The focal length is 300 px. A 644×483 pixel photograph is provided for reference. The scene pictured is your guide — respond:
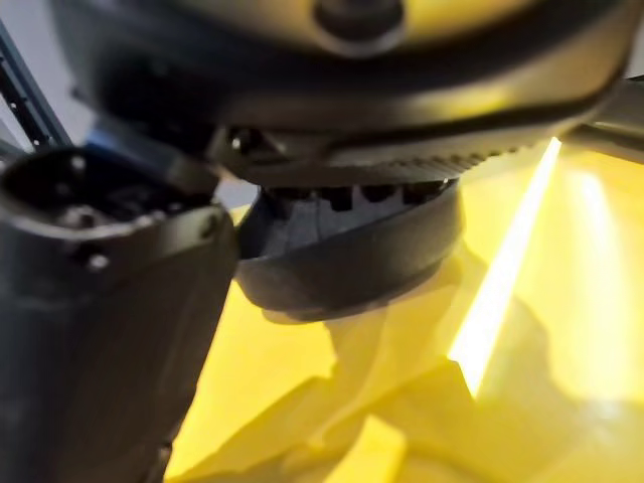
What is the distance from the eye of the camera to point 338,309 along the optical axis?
14.8 centimetres

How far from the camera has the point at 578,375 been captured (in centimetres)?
10.2

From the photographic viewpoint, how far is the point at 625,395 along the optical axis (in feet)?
0.31

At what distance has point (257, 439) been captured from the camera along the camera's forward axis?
0.09m

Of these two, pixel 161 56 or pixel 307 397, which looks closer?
pixel 161 56

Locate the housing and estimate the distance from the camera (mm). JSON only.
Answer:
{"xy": [342, 266], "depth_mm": 140}

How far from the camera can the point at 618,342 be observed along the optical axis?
4.18 inches

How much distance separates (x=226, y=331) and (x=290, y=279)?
0.198ft

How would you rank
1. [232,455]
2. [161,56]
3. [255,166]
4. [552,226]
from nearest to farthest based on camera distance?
[161,56] → [255,166] → [232,455] → [552,226]

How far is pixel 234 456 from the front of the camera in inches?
3.62

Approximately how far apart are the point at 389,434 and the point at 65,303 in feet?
0.34

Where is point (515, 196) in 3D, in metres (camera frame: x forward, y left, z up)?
(0.179, -0.109, 0.030)

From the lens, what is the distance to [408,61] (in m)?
0.05

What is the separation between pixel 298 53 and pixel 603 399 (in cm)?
12.9

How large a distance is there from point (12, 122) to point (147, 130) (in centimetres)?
68.8

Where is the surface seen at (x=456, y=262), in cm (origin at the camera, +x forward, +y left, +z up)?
(14.2, -5.9, -0.7)

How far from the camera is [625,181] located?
0.17m

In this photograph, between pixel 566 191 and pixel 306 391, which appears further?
pixel 566 191
